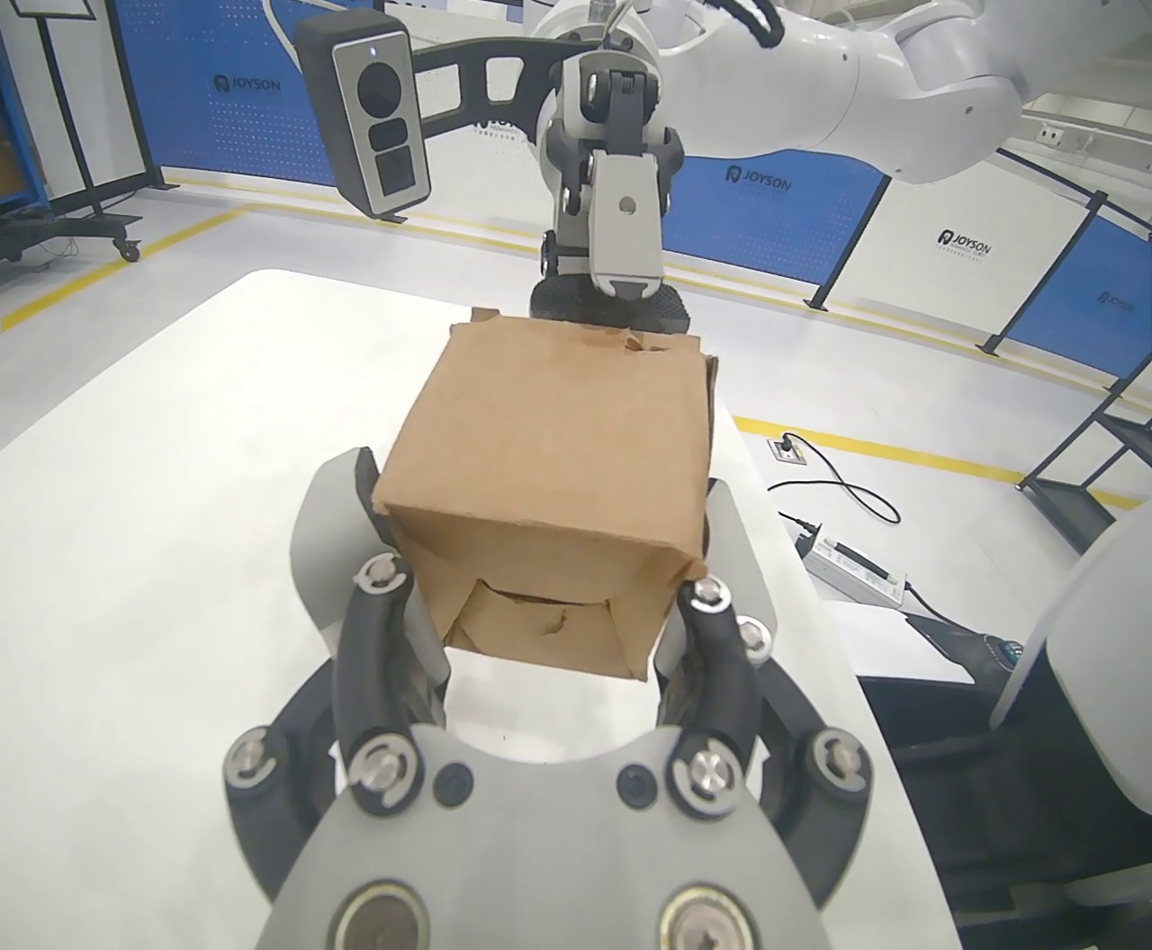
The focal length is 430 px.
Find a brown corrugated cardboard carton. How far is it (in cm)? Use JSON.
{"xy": [542, 489], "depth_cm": 9.2}
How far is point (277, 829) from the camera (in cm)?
6.0
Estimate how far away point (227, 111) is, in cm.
229.8
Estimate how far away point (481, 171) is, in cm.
250.9
